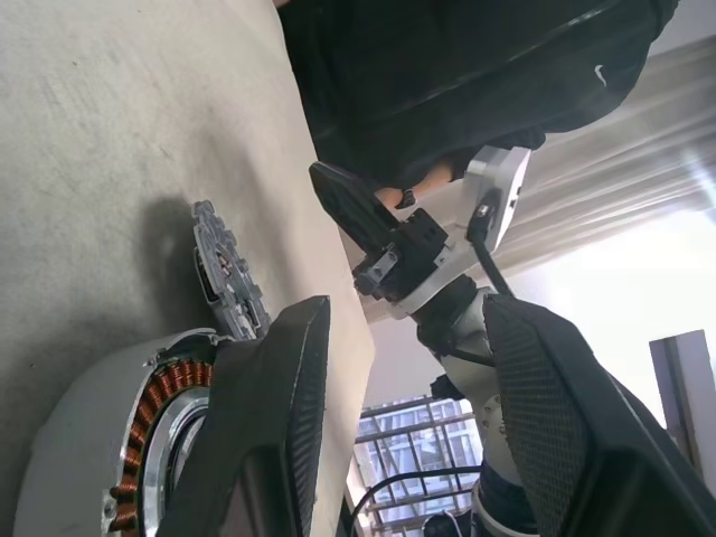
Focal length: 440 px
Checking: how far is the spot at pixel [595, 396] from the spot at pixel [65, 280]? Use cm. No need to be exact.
14 cm
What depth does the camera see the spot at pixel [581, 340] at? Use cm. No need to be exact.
7 cm
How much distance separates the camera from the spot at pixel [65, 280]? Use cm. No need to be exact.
13 cm
